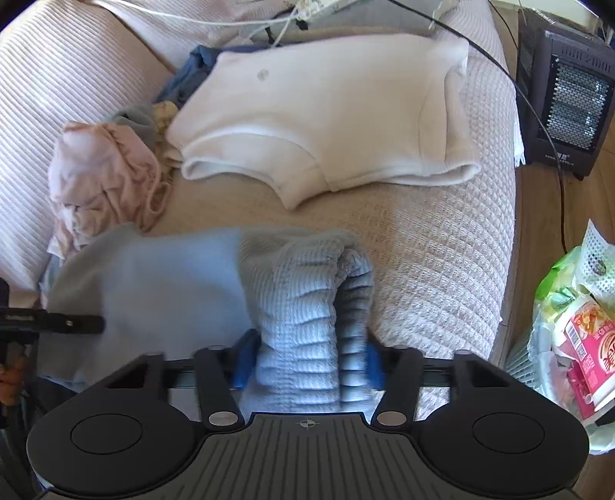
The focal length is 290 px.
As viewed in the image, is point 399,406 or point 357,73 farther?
point 357,73

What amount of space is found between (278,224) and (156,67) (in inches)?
21.80

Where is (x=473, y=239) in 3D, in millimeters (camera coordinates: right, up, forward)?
(114, 18, 175)

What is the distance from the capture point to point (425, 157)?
16.8 centimetres

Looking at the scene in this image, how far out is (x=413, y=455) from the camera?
0.045 metres

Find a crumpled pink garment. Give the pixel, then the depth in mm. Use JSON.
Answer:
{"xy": [104, 181], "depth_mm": 263}

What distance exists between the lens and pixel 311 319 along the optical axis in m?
0.111

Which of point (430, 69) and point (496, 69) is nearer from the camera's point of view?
point (430, 69)

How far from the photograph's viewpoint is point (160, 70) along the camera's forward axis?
458 millimetres

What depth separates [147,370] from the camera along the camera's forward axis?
0.239 ft

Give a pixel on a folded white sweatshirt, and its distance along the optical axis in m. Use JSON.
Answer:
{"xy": [327, 115], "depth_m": 0.213}

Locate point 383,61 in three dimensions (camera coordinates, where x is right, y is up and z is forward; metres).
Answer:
(0.066, 0.180, 0.202)

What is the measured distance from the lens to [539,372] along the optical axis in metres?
0.216

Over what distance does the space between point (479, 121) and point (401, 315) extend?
198 mm

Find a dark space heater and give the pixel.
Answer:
(569, 96)

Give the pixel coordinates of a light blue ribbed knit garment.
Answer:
(292, 292)

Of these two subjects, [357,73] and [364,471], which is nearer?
[364,471]

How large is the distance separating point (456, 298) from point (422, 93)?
15.2cm

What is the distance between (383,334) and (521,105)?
2.542 feet

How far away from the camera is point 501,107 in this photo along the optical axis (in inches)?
8.86

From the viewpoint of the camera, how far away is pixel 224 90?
0.965ft
